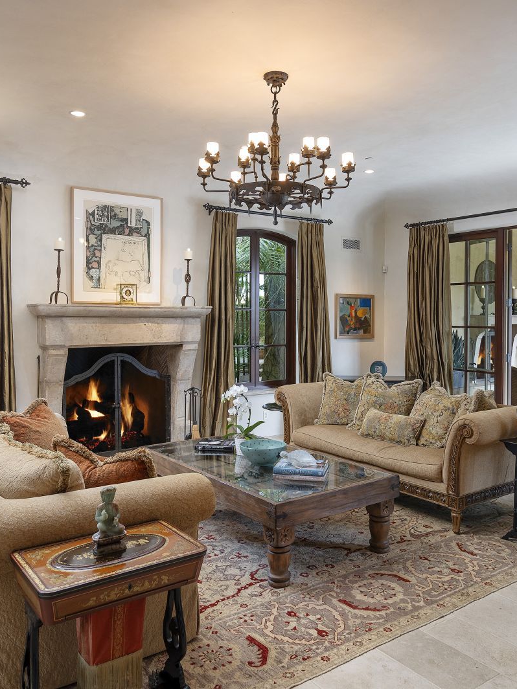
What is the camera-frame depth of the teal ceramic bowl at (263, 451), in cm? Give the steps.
Opposite edges: (240, 445), (287, 445)
Real size parallel to the image plane: about 28.5 cm
Size in pixels = 287 - 240 = 47 px
Focal length: about 600 px
Distance = focal length * real size / size in pixels = 600 * 28.5 / 47 = 363.8 cm
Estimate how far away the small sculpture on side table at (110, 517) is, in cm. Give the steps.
Opposite edges: (109, 486), (109, 556)
Real size parallel to the image plane: about 22.0 cm
Size in pixels = 556 - 486 = 70 px
Distance = focal length * real size / size in pixels = 600 * 22.0 / 70 = 188.6 cm
